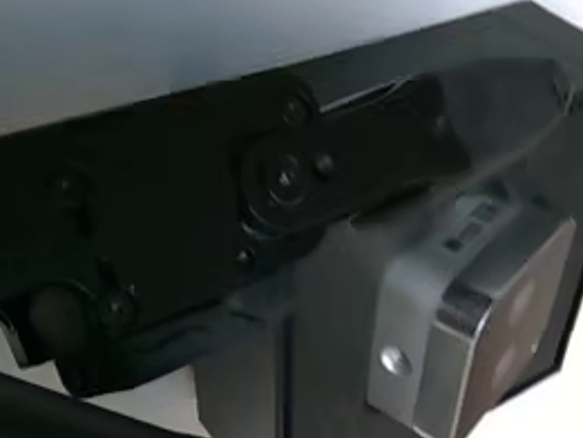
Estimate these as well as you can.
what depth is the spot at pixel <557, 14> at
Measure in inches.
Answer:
8.1 in
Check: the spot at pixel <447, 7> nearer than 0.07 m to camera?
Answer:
no
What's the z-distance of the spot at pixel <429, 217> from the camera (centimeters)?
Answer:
16.1 cm
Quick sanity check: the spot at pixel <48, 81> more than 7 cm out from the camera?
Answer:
yes
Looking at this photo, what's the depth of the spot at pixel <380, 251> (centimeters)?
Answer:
15.7 cm
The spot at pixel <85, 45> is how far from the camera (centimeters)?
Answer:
14.3 cm
